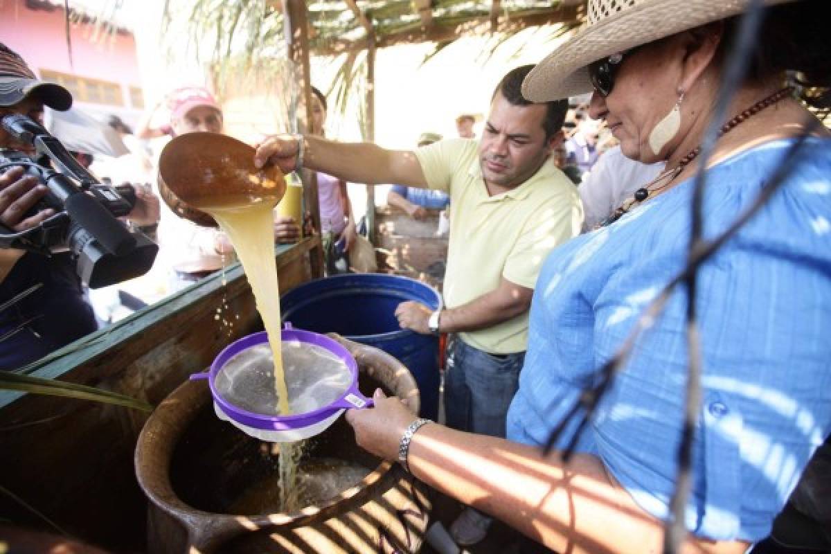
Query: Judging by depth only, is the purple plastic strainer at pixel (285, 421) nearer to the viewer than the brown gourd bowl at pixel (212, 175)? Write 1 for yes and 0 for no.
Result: 1
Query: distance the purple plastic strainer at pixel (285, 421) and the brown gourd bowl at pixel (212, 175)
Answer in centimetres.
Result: 50.3 cm
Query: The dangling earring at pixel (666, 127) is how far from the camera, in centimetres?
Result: 60.1 cm
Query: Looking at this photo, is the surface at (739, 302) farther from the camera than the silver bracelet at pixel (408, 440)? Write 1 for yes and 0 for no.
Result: 0
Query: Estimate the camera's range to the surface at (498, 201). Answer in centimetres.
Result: 121.9 cm
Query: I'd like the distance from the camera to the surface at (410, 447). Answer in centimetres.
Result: 66.2 cm
